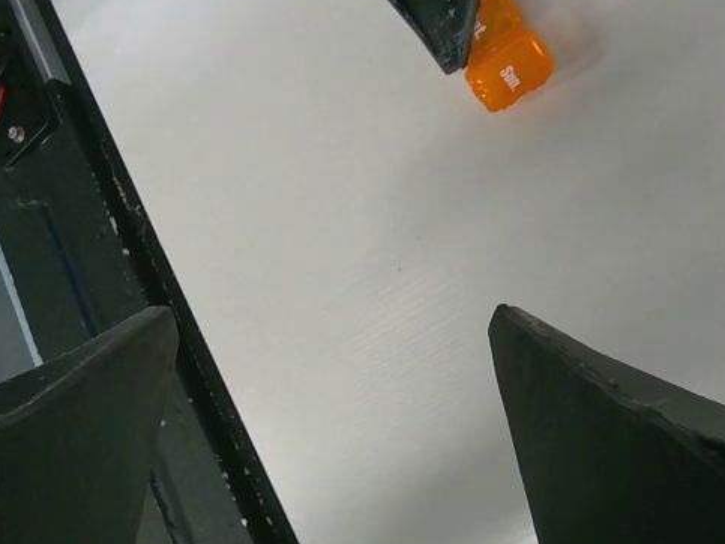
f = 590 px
Question: Checking: how far is the point at <586, 519> from my camera right now? Tell me briefly.
Answer: Approximately 98 mm.

Question: Report the depth value at the point at <254, 507>. Tell me briefly.
Answer: Approximately 389 mm.

Question: Which is nearest the camera out of the point at <207, 526> and the point at <458, 108>? Tell me briefly.
Answer: Looks like the point at <458, 108>.

Question: From the camera, how far is the point at <409, 47>? Tell me briefly.
Answer: Depth: 356 mm.

Question: Kindly provide the distance between the point at <406, 110> and the point at <207, 526>. Tell me briefly.
Answer: Around 303 mm, point to point.

Question: Find the distance between the point at <406, 110> and the camera. Tell me briefly.
Answer: Close to 354 mm.

